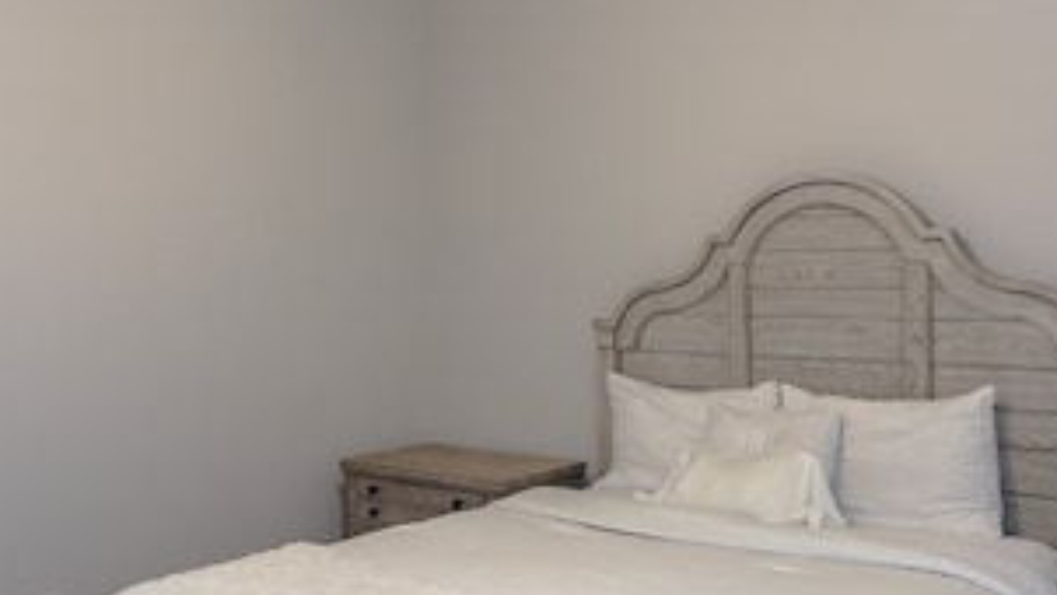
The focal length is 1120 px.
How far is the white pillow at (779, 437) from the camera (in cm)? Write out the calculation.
Edge pixels: (710, 412), (840, 451)
Physical span ≈ 36.7 cm
Span in pixels = √((840 − 710)² + (451 − 412)²) = 136 px
Distance from the camera = focal length × physical span ÷ span in pixels = 1120 × 36.7 ÷ 136 = 302.2 cm
